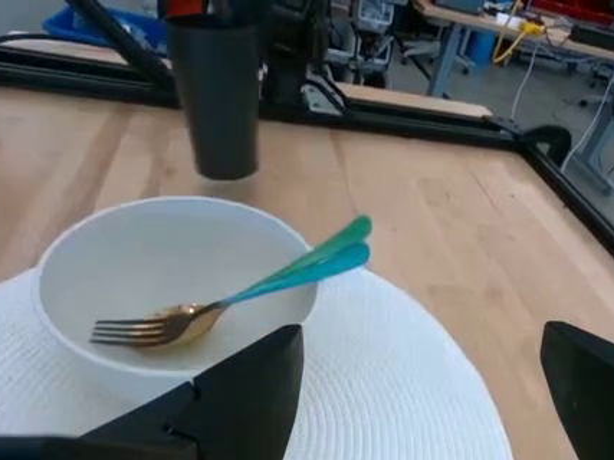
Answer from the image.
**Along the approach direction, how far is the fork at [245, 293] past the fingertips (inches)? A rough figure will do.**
Roughly 6 inches ahead of the tips.

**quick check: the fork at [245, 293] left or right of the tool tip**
Should be left.

